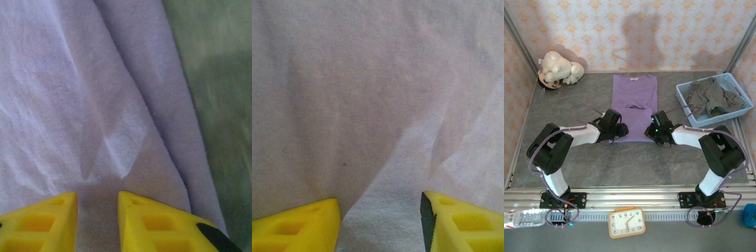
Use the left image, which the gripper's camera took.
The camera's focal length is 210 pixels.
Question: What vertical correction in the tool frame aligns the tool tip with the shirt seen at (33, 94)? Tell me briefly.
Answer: About 38 mm up.

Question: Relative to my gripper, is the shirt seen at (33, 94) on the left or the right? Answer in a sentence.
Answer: Pretty sure it's left.

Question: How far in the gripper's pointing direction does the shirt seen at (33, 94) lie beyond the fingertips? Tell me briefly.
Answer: The shirt seen at (33, 94): 38 mm.

